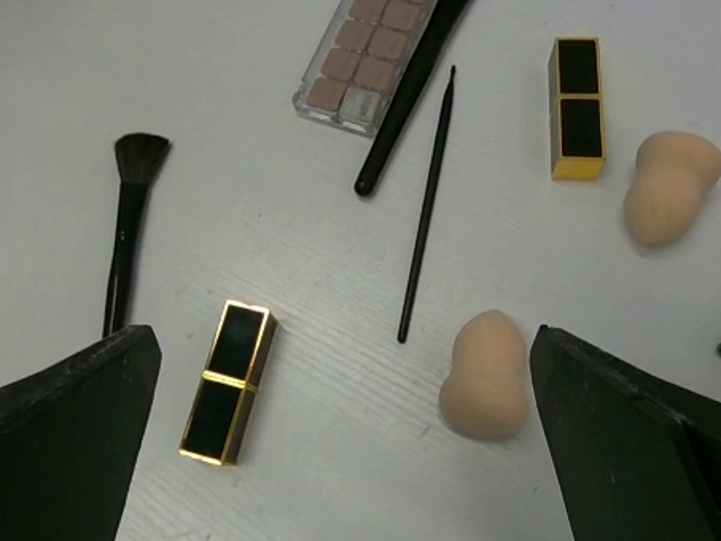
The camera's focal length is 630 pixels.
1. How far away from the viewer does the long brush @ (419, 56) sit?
35.0 cm.
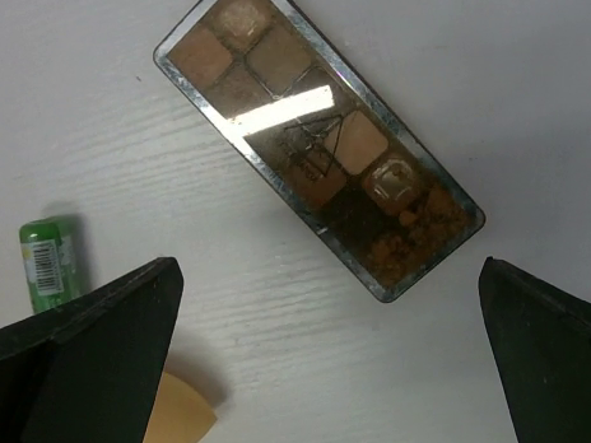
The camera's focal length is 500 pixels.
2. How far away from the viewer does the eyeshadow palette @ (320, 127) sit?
18.0 cm.
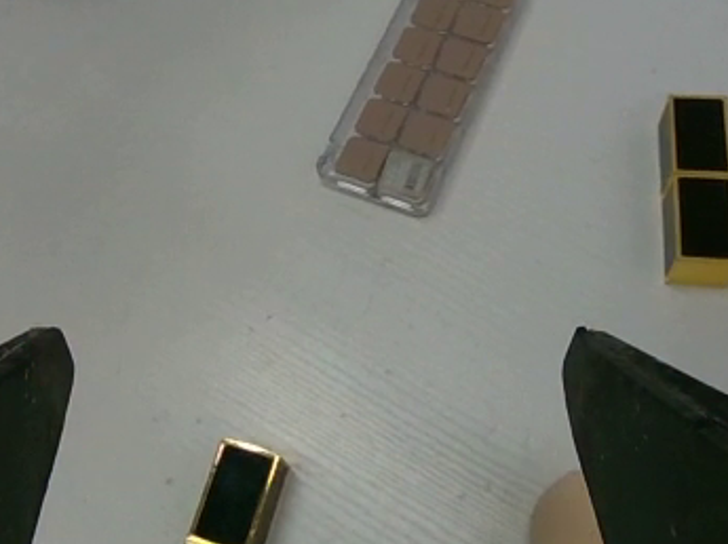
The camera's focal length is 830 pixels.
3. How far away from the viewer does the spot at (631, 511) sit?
12.1 cm.
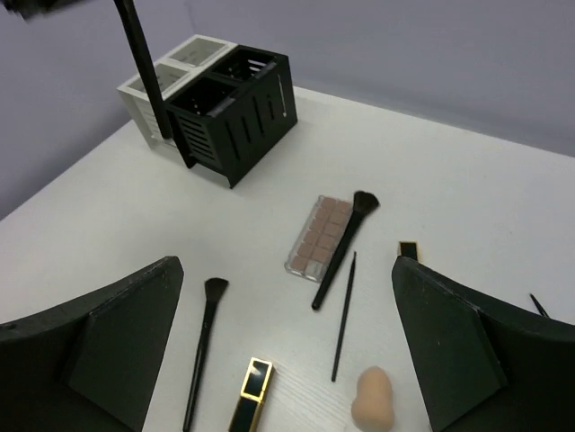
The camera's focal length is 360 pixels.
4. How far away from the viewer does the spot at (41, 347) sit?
6.7 cm.
